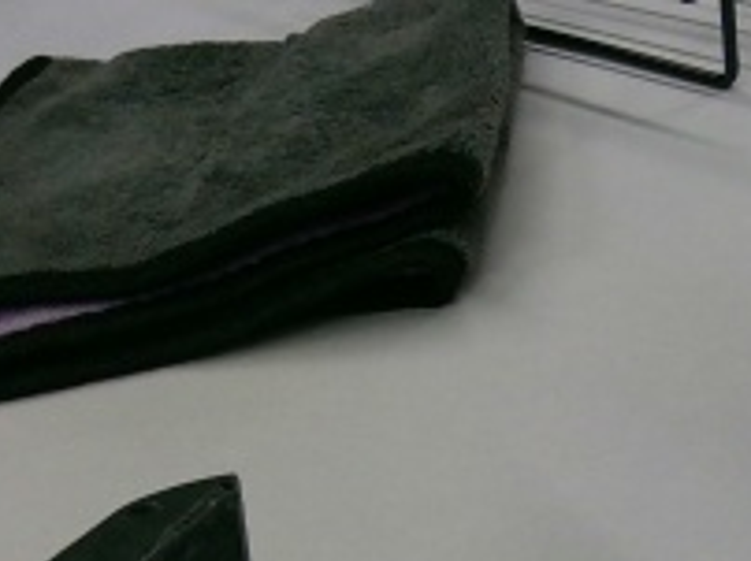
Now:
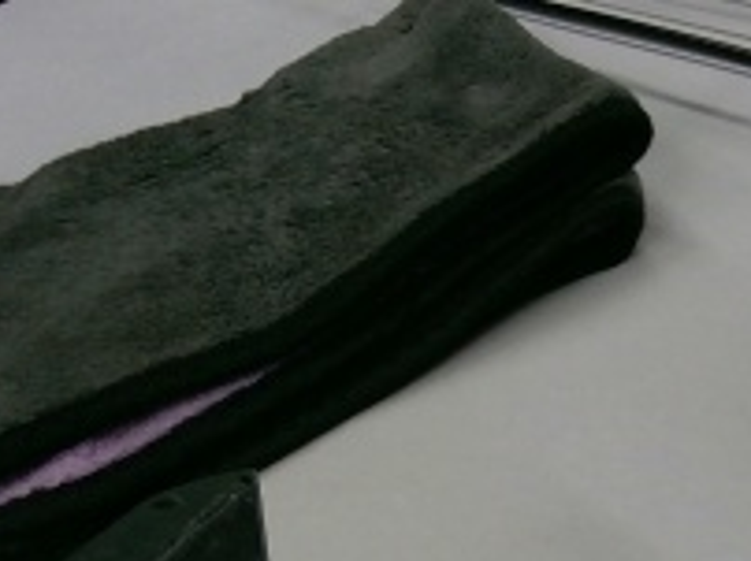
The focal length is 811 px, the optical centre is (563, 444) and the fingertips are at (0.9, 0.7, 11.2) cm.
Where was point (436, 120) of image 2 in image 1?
[373, 115]
